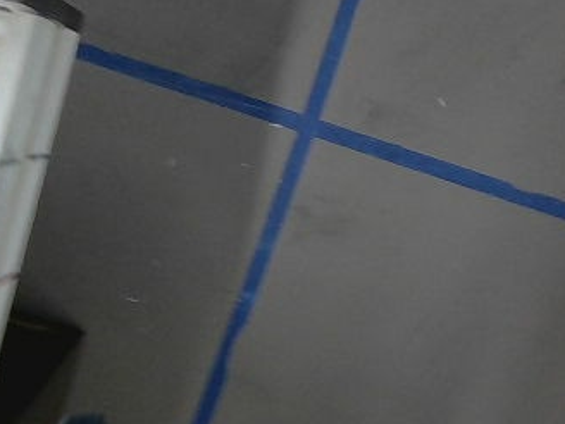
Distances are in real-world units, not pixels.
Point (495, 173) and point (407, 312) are 9 cm apart.
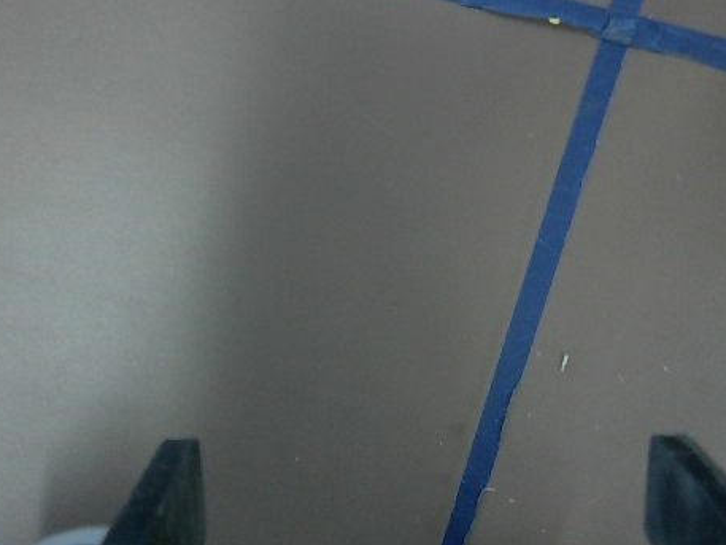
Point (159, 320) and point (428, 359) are 10 cm apart.
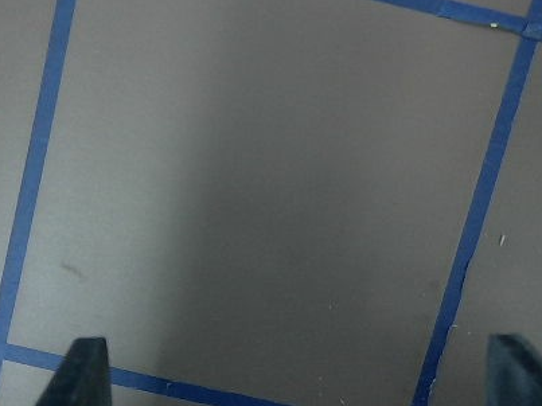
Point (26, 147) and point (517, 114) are 27 cm apart.
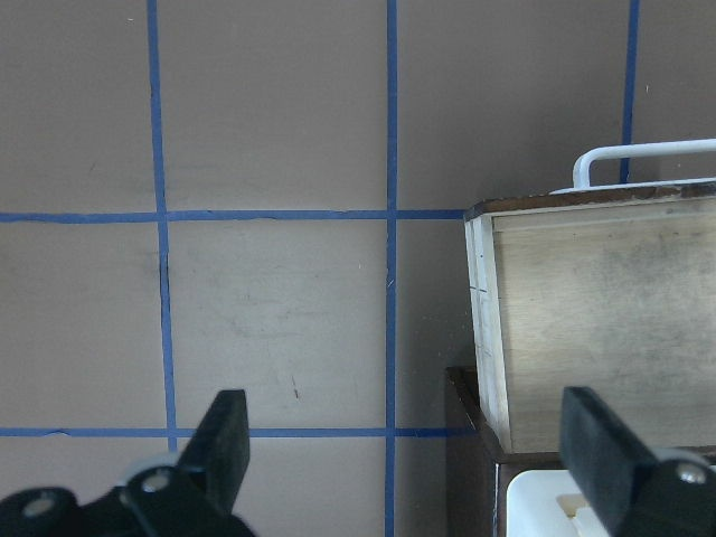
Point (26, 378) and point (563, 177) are 61 cm apart.
